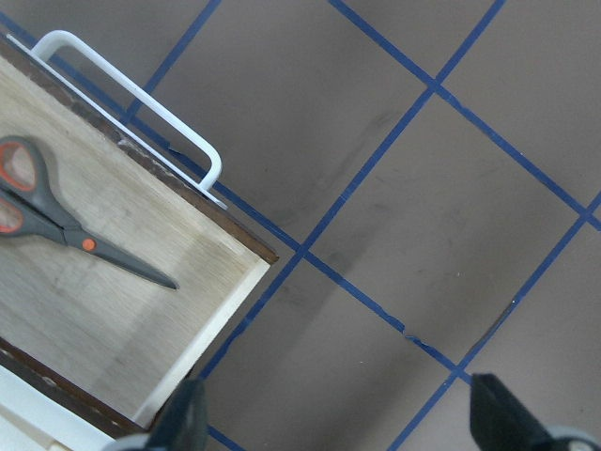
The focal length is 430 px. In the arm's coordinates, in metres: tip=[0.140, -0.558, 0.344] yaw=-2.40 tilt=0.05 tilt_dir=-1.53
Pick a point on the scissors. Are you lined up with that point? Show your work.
Scissors: pixel (30, 209)
Going straight down, the gripper lands at: (303, 260)
Offset right in the picture ≈ -0.231 m
Offset up in the picture ≈ 0.065 m
Picture right, in the arm's axes = (cos(yaw), sin(yaw)) = (cos(-2.40), sin(-2.40)) = (-0.737, -0.675)
Picture up, in the arm's axes = (-sin(yaw), cos(yaw)) = (0.675, -0.737)
Move = offset right × picture right + offset up × picture up = -0.231 × (-0.737, -0.675) + 0.065 × (0.675, -0.737) = (0.214, 0.108) m
Goal = tip + move = (0.140, -0.558) + (0.214, 0.108) = (0.354, -0.450) m
Length of the move = √(0.214² + 0.108²) = 0.240 m
Lined up (within 0.02 m)? 0.240 ≥ 0.02, so no
